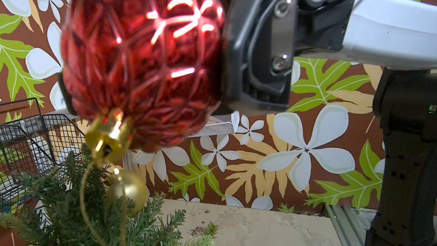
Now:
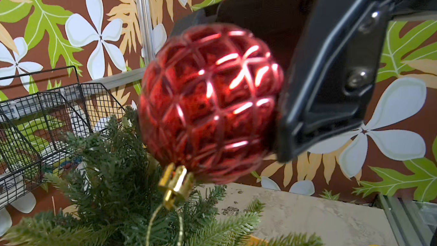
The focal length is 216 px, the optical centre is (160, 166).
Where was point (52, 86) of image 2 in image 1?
[11, 118]
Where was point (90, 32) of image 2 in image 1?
[52, 65]
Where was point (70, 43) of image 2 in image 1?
[31, 76]
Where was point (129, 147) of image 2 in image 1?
[87, 182]
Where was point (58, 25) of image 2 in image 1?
[18, 59]
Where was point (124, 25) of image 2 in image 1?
hidden
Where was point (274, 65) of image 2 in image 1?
moved
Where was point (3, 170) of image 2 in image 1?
out of view
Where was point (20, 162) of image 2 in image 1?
out of view
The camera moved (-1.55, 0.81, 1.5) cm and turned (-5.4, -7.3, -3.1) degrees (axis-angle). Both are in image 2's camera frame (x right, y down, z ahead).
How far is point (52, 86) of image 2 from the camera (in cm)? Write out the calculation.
In image 1: (11, 118)
Lens distortion: small, but non-square pixels can throw off triangulation
Depth ~ 51.5 cm
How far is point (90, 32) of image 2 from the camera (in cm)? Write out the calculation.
In image 1: (52, 65)
Lens distortion: small, but non-square pixels can throw off triangulation
Depth ~ 58.6 cm
